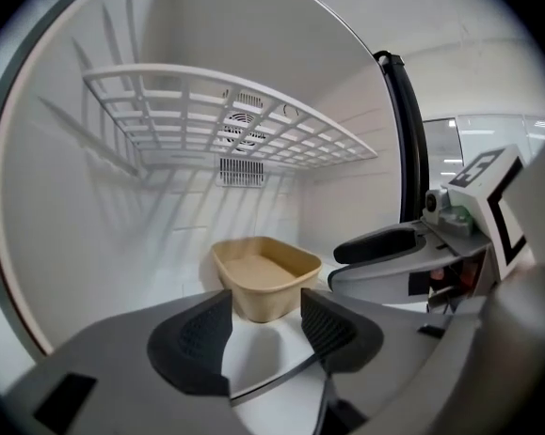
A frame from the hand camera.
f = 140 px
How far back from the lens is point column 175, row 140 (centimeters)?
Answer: Approximately 14.5 cm.
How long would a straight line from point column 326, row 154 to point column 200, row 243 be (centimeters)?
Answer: Roughly 26.9 cm.
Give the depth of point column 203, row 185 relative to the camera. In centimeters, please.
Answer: It's about 22.3 cm away.
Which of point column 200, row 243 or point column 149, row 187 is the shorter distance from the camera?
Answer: Going with point column 149, row 187.
